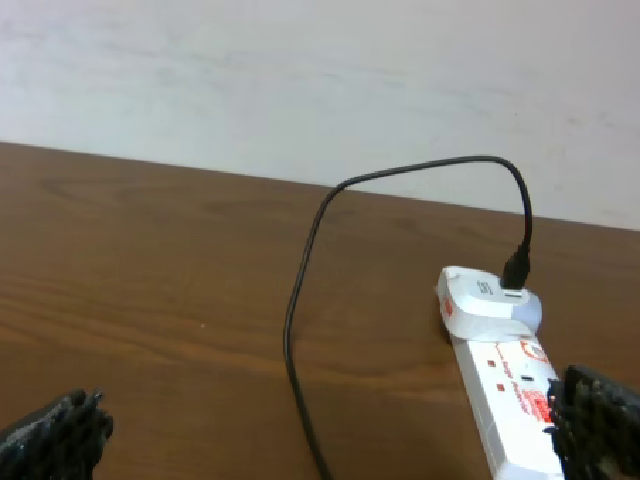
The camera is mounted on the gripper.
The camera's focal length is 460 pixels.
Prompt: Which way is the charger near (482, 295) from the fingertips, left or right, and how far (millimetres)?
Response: 123 mm right

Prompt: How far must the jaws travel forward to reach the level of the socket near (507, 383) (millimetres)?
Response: approximately 169 mm

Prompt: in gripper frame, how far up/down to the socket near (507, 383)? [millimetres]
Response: 133 mm down

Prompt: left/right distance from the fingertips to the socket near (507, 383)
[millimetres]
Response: 129 mm right

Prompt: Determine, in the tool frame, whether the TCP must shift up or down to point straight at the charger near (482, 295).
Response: down

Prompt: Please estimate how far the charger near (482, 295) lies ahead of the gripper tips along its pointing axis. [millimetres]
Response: approximately 222 mm

